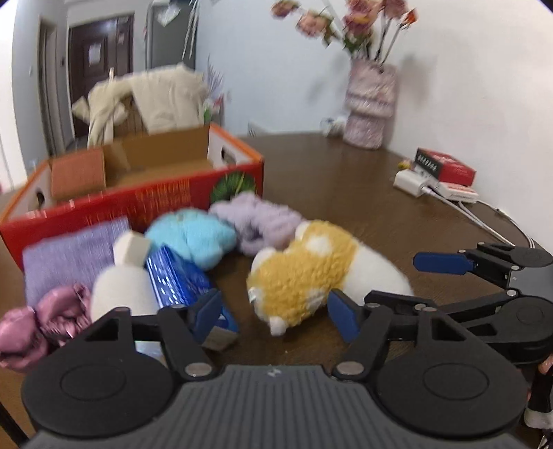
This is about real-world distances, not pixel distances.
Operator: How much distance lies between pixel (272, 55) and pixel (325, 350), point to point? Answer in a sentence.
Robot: It's about 130.5 centimeters.
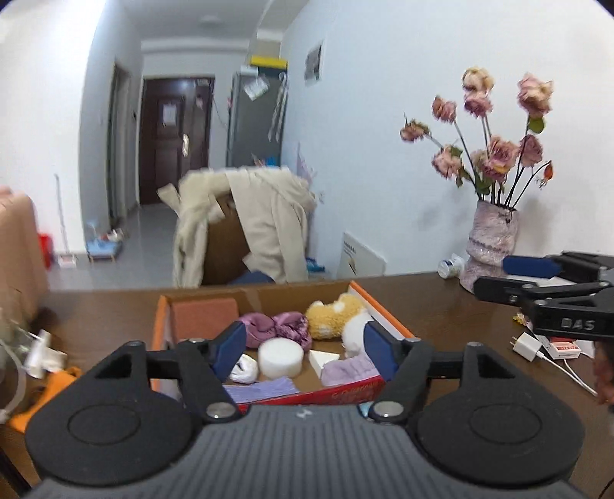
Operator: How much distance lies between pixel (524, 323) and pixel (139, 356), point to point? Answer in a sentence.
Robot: It's about 72.8 centimeters.
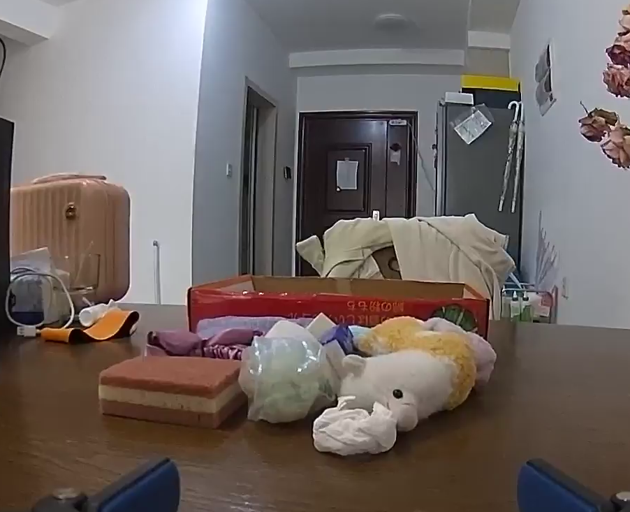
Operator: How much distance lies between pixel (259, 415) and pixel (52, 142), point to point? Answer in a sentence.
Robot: It's about 364.4 centimeters.
